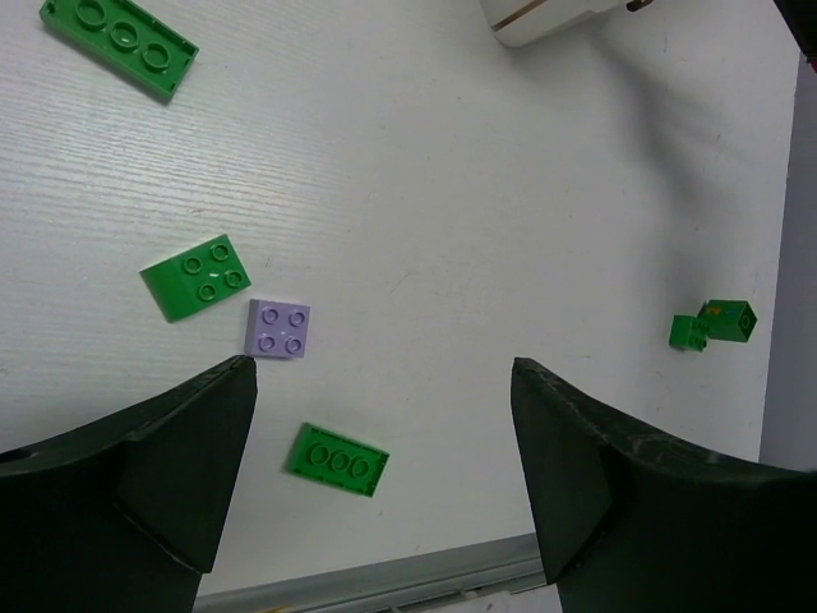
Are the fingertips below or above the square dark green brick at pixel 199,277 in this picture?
below
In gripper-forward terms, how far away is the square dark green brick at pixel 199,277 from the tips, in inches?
4.0in
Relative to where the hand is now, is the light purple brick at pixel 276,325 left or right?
left
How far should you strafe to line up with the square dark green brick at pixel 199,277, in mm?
102mm to the left
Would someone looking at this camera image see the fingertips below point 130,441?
no
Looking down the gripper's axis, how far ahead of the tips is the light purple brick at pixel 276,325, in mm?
95mm
